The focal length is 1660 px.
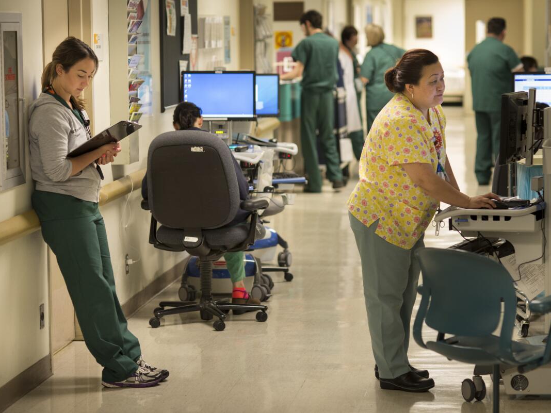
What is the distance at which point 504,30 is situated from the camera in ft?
58.7

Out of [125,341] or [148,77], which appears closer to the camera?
[125,341]

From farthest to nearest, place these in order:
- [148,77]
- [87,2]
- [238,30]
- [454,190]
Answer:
[238,30]
[148,77]
[87,2]
[454,190]

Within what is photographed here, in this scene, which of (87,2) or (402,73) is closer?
(402,73)

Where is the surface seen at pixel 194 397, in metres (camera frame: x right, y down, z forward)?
(-0.34, 0.80, 6.92)

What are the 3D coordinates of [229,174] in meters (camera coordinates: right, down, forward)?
(-0.23, -0.16, 8.32)

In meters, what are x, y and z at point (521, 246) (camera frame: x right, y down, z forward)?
(1.01, 0.16, 6.76)

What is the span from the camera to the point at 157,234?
346 inches

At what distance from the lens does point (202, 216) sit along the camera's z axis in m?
8.45

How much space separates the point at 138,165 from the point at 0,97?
3.52 m

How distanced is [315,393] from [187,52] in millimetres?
5182

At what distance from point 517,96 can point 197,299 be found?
358 centimetres

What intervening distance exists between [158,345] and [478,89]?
9781mm

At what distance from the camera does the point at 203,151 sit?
825cm

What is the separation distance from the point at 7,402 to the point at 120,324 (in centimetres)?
72

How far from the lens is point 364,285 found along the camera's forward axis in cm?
687

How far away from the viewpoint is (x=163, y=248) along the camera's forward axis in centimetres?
884

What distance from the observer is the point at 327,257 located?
1229 cm

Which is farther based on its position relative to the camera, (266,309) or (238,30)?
(238,30)

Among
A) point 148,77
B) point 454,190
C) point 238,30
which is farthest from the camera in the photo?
point 238,30

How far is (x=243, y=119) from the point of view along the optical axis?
11086mm

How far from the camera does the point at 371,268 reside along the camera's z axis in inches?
265

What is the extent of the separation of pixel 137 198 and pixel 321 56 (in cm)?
815
